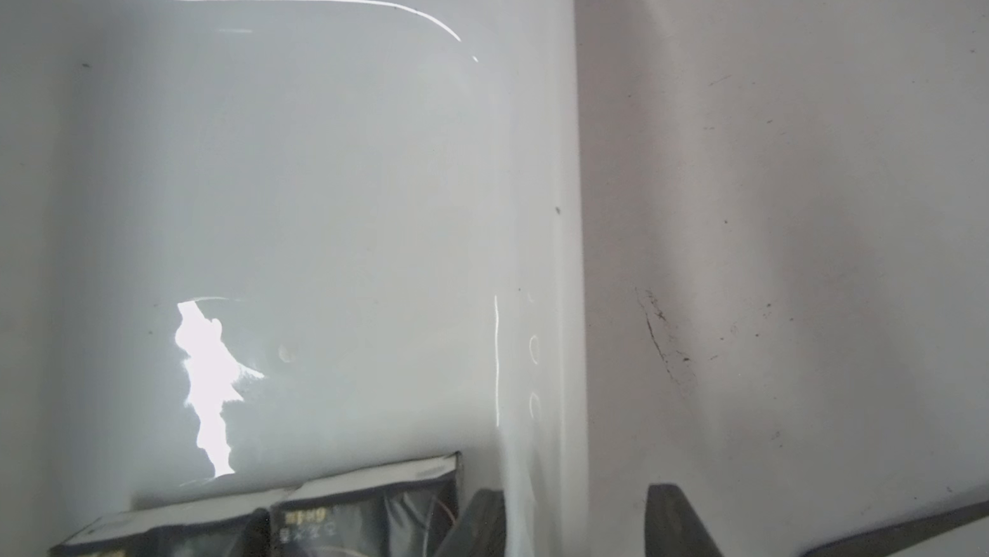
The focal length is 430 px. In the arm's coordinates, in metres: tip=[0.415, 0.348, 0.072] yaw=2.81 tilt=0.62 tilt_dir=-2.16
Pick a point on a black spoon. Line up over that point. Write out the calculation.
Black spoon: pixel (846, 554)
Going straight down, the gripper lands at: (558, 498)
Offset right in the picture ≈ 0.125 m
Offset up in the picture ≈ -0.046 m
Picture right, in the arm's axes = (cos(yaw), sin(yaw)) = (cos(2.81), sin(2.81)) = (-0.946, 0.326)
Picture up, in the arm's axes = (-sin(yaw), cos(yaw)) = (-0.326, -0.946)
Move = offset right × picture right + offset up × picture up = 0.125 × (-0.946, 0.326) + (-0.046) × (-0.326, -0.946) = (-0.103, 0.084) m
New position = tip + move = (0.415, 0.348) + (-0.103, 0.084) = (0.312, 0.432) m
Distance to move = √((-0.103)² + 0.084²) = 0.133 m
Lined up before the move (within 0.02 m)? 0.133 ≥ 0.02, so no
